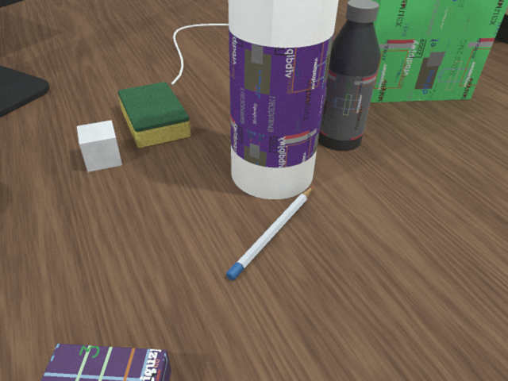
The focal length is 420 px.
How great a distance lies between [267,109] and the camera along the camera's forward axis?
35.1cm

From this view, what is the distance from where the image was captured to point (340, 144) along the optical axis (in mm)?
478

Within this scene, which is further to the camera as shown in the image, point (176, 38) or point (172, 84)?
point (176, 38)

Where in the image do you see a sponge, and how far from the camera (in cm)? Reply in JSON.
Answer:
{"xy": [154, 114], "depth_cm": 48.1}

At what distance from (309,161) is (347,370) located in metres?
0.194

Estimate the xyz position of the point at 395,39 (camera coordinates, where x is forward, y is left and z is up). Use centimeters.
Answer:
(51.6, -17.6, 18.8)

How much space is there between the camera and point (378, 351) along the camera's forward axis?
0.296 meters

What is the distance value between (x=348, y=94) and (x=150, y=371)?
32.3 cm

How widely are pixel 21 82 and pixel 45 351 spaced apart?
0.425m

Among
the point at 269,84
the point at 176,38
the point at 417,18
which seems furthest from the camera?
the point at 176,38

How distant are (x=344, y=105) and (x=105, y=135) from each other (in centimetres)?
25.4

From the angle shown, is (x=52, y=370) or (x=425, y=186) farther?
(x=425, y=186)

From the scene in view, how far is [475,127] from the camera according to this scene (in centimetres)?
52.9

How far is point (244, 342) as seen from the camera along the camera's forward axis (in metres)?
0.299

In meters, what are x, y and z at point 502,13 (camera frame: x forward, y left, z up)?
(0.508, -0.304, 0.217)

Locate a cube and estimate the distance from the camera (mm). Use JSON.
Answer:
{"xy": [98, 145], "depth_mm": 429}

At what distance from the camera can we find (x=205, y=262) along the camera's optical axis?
1.162ft

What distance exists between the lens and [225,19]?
815 millimetres

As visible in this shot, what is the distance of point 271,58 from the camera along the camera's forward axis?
1.057 ft
